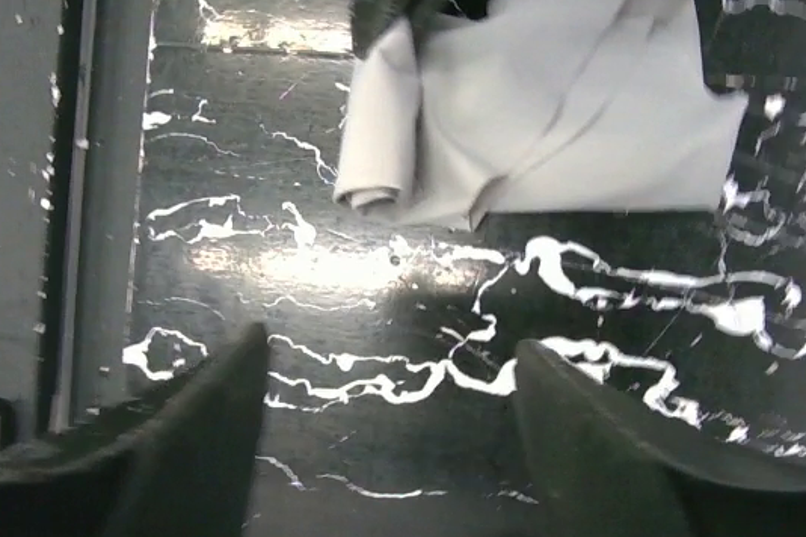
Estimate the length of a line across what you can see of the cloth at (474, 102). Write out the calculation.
True span: about 13.4 cm
Edges: (347, 112), (704, 85)
Span in pixels = sqrt((704 - 347)^2 + (112 - 85)^2) = 358 px
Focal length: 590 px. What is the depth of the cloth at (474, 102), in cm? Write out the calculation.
Distance = focal length * true span / span in pixels = 590 * 13.4 / 358 = 22.1 cm
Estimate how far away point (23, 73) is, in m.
0.268
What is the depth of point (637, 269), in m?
0.230
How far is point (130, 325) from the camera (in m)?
0.265
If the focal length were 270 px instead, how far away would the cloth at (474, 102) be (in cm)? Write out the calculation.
Distance = focal length * true span / span in pixels = 270 * 13.4 / 358 = 10.1 cm
